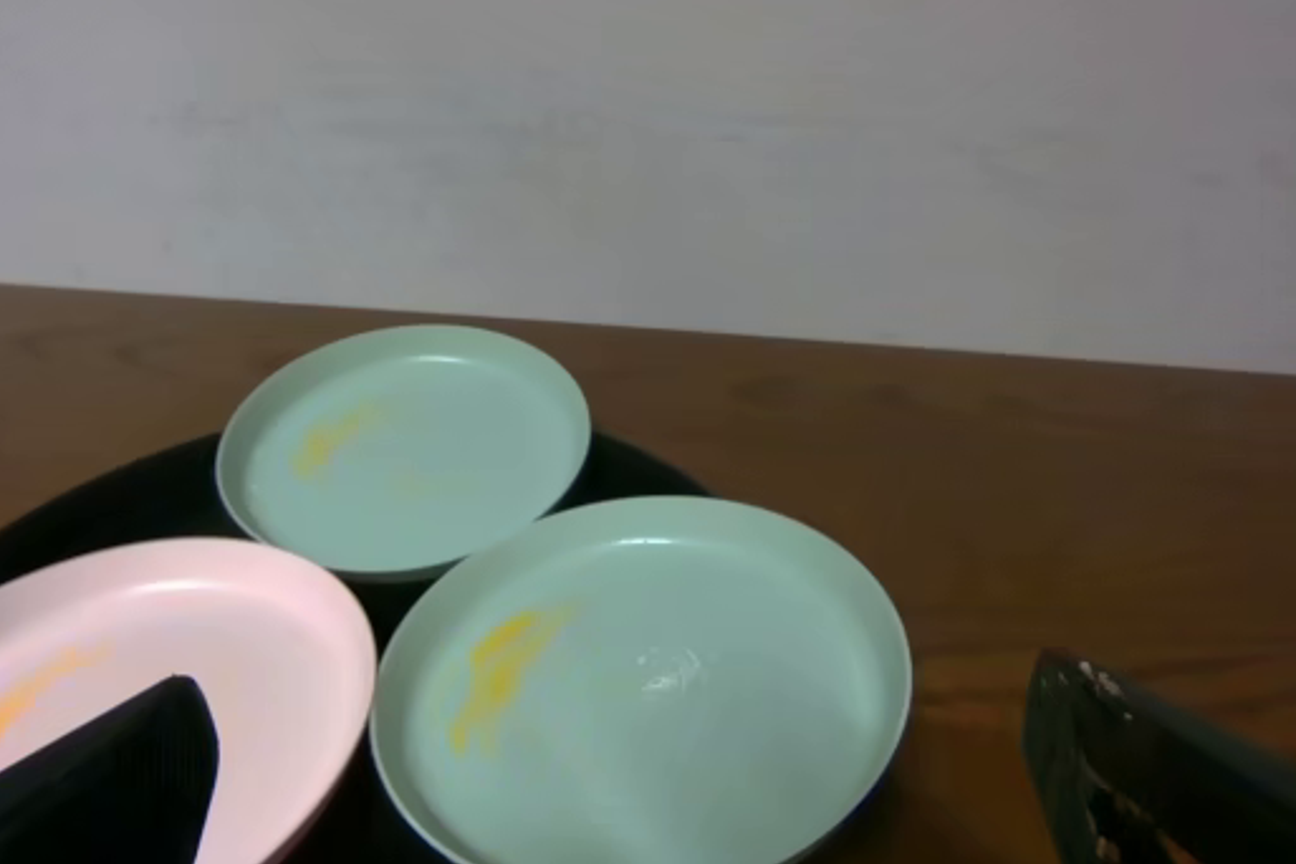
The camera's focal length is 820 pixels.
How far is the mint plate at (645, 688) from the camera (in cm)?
27.7
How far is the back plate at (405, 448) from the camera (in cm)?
40.3
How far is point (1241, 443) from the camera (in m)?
0.47
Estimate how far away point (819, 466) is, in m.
0.45
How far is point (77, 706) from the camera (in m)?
0.30
